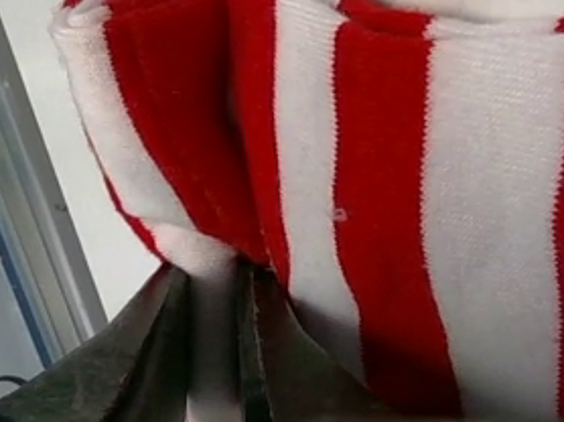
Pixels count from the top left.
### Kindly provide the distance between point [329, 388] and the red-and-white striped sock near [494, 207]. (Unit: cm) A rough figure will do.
3

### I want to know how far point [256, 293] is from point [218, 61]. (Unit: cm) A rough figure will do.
4

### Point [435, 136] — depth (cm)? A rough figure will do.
9

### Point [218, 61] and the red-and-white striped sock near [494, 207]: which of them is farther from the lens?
point [218, 61]

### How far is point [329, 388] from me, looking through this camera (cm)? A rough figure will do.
9

